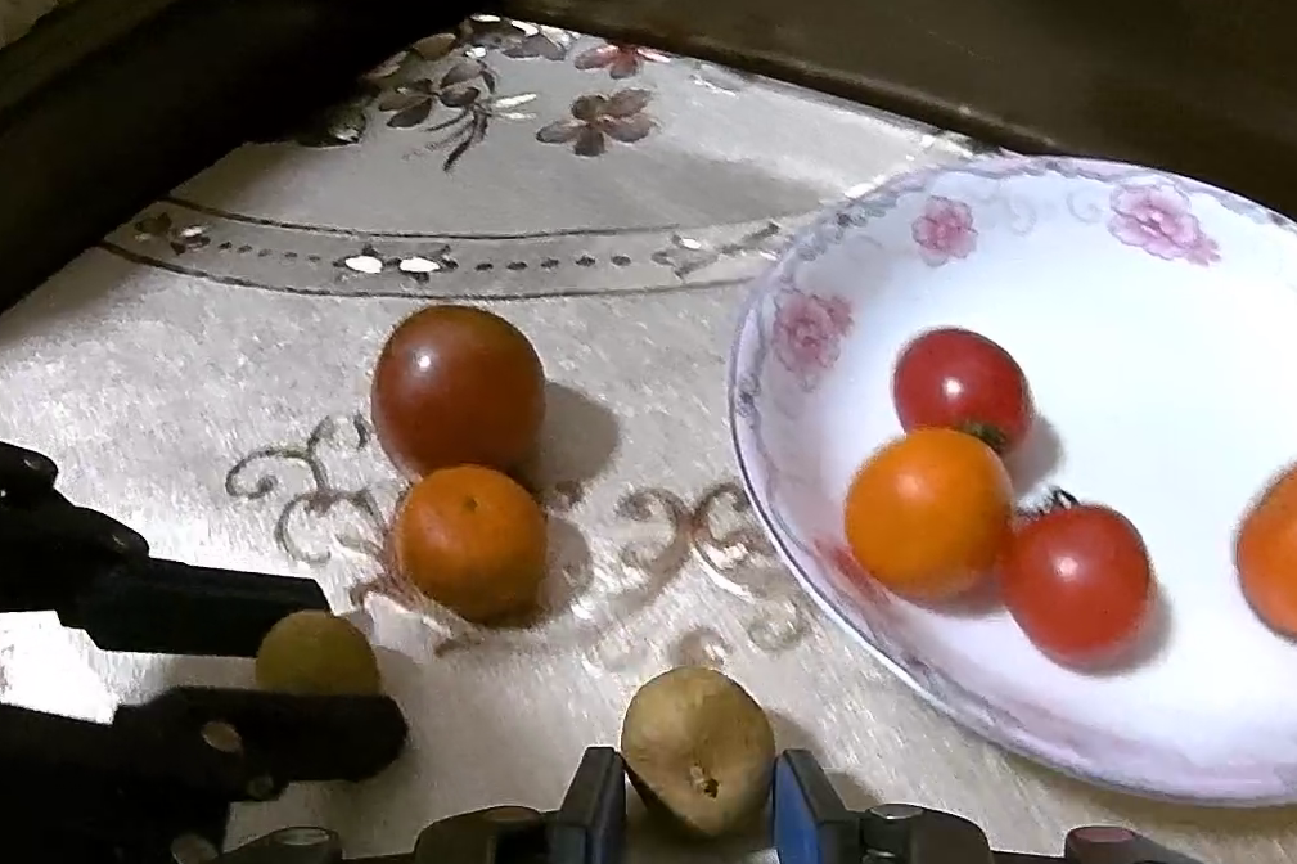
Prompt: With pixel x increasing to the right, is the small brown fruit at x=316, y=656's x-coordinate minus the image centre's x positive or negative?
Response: Negative

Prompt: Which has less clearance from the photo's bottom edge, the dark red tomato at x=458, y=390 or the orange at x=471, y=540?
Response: The orange

